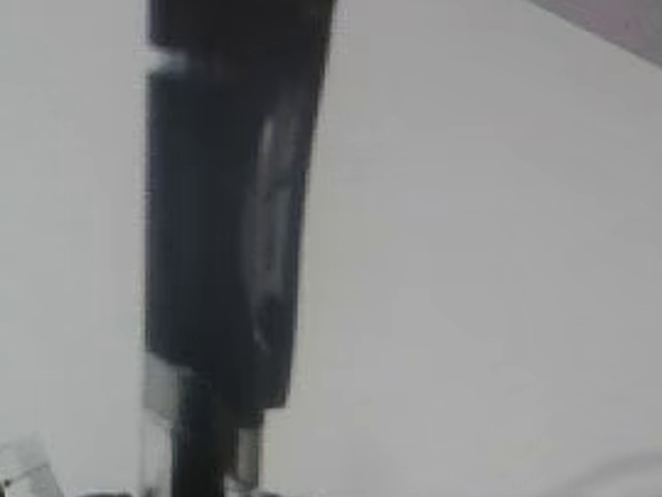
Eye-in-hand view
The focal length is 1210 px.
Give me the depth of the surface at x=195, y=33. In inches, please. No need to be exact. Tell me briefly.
Measured from the camera, the surface at x=195, y=33 is 4 inches away.

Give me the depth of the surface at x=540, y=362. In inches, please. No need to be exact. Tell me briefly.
Measured from the camera, the surface at x=540, y=362 is 19 inches away.

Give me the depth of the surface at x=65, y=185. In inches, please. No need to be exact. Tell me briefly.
Measured from the camera, the surface at x=65, y=185 is 21 inches away.

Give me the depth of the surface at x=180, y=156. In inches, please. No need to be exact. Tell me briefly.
Measured from the camera, the surface at x=180, y=156 is 4 inches away.

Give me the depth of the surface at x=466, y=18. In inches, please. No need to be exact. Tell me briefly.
Measured from the camera, the surface at x=466, y=18 is 33 inches away.

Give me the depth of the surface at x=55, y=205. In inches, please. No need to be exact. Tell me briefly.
Measured from the camera, the surface at x=55, y=205 is 20 inches away.

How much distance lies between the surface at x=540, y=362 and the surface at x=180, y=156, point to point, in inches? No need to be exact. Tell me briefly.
Measured in 3D, the distance from the surface at x=540, y=362 to the surface at x=180, y=156 is 15 inches.

